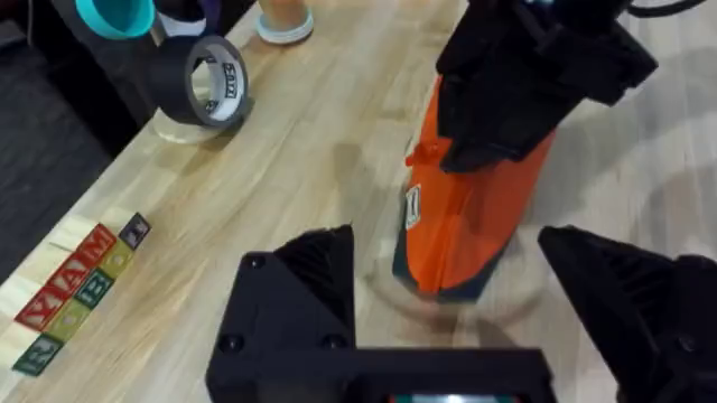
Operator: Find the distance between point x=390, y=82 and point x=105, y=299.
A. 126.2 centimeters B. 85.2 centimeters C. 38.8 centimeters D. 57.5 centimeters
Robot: C
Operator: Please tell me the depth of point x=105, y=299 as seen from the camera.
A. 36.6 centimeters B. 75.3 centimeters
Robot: A
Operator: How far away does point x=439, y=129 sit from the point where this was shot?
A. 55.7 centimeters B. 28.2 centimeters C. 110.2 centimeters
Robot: B
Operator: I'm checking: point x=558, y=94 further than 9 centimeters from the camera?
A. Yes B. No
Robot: A
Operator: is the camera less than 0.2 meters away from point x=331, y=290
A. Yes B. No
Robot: A
